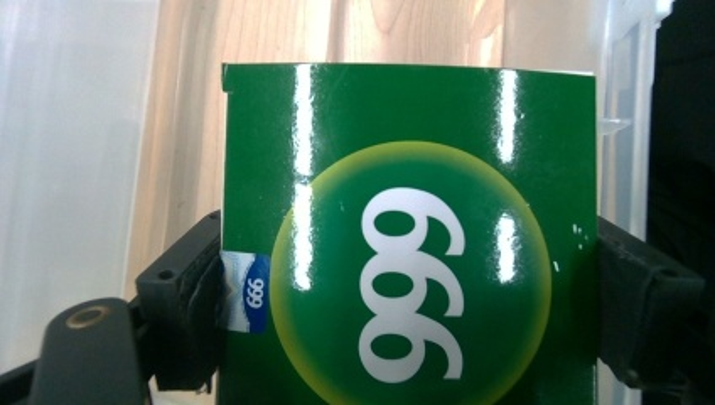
- The green box at pixel 405,245 — depth?
- ~2.8 inches.
- distance from the spot at pixel 494,159 to the green box at pixel 405,245?
- ~0.9 inches.
- I'm trying to tell which is farther from the camera, the spot at pixel 216,297 or the spot at pixel 36,306.
- The spot at pixel 36,306.
- I need the actual distance from the spot at pixel 36,306 to the spot at pixel 511,166, not the on-screen one.
- ~10.3 inches.
- How far into the scene is the spot at pixel 494,159, counting from the camera?
- ~2.8 inches.
- Where along the depth axis is the spot at pixel 301,264, counting from the camera?
- ~2.8 inches.
- The spot at pixel 675,289: more than 1 inch from the lens or not?
- Yes.
